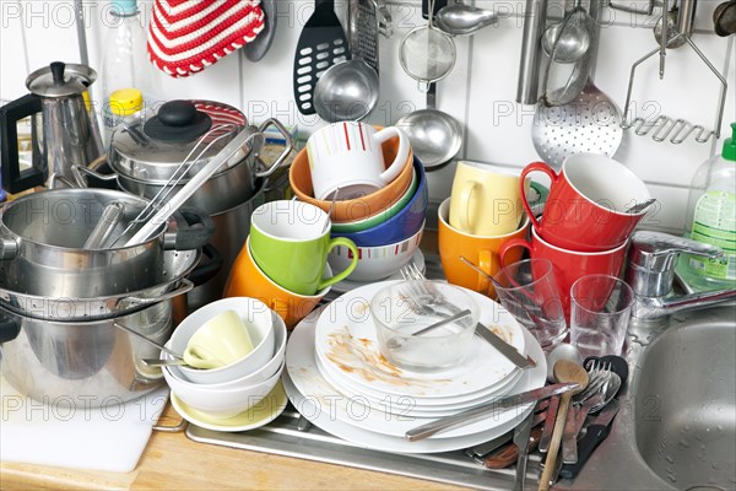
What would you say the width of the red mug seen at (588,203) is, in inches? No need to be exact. Probably around 6 inches.
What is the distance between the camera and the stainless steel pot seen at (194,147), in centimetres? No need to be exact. I'd estimate 164 centimetres.
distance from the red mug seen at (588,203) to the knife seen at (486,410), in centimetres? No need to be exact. They're about 27 centimetres apart.
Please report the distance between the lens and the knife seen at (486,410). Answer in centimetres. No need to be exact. 150 centimetres from the camera.
